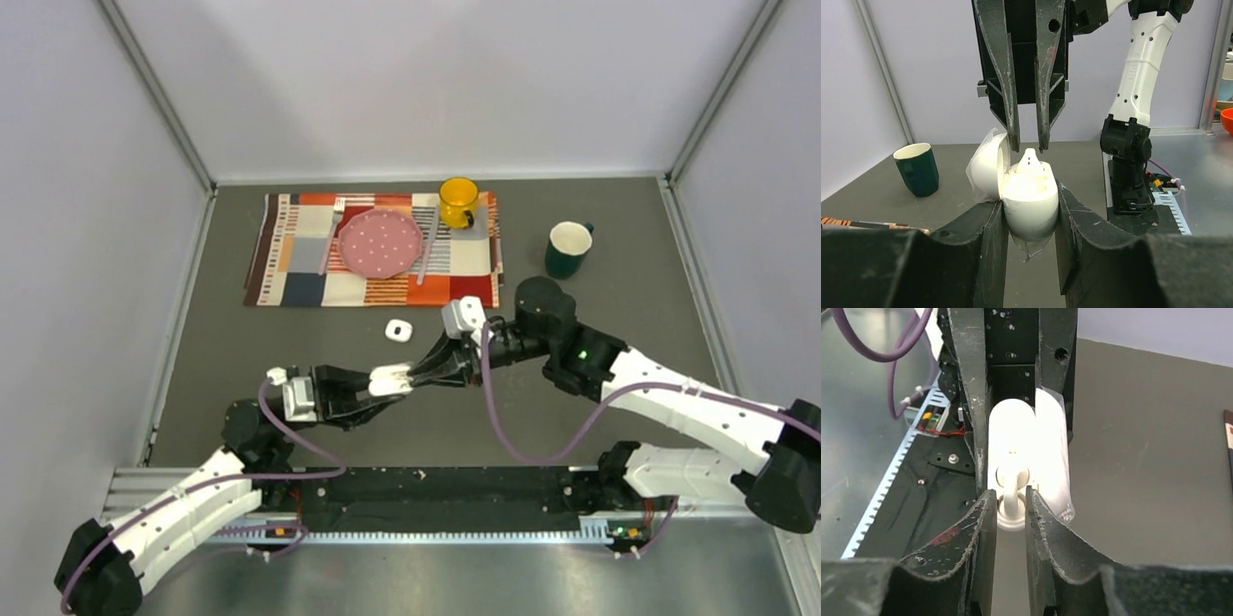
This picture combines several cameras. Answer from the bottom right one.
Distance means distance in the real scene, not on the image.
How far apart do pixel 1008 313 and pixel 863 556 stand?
0.326m

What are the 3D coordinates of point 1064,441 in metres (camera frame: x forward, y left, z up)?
(0.160, -0.017, 0.010)

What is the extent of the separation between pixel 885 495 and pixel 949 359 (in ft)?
0.627

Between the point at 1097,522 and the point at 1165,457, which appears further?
the point at 1165,457

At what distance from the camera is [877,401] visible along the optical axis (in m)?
0.519

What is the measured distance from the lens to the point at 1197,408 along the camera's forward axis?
56.9 cm

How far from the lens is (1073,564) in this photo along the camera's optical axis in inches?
2.91

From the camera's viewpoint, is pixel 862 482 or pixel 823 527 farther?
pixel 862 482

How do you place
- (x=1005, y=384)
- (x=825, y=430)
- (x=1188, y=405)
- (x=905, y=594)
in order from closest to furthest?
1. (x=905, y=594)
2. (x=1005, y=384)
3. (x=825, y=430)
4. (x=1188, y=405)

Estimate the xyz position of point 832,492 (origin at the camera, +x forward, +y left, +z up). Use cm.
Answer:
(42.8, 25.0, -3.9)

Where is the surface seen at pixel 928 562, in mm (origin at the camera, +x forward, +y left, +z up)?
(73, 21, -22)

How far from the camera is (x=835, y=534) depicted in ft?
1.315

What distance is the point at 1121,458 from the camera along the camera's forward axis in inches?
19.71

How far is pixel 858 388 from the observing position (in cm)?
53.0

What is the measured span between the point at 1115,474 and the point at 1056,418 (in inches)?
13.53

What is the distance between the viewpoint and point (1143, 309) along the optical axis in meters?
0.630

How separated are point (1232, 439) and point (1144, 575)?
59.2 centimetres

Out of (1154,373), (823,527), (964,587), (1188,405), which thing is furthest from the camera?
(1154,373)

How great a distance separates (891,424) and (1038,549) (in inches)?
18.27

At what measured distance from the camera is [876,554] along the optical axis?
39.1 cm

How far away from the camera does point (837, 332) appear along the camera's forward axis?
0.600m

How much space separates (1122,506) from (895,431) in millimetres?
338

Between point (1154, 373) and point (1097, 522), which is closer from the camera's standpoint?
point (1097, 522)
